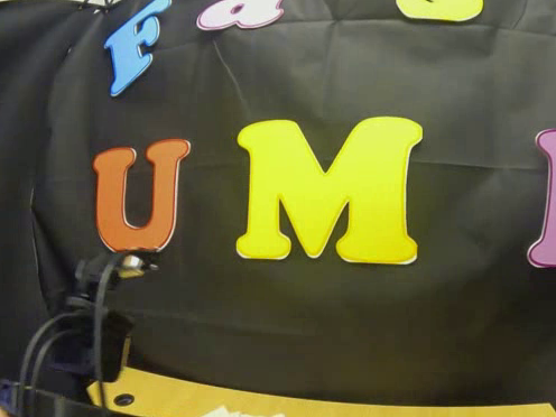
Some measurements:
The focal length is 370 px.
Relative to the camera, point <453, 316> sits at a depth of 60 centimeters.
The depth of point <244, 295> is 74 centimeters.
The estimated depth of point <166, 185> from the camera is 80 centimeters.
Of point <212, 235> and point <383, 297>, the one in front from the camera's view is point <383, 297>.
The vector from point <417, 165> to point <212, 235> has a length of 44 centimeters.
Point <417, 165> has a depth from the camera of 62 centimeters.
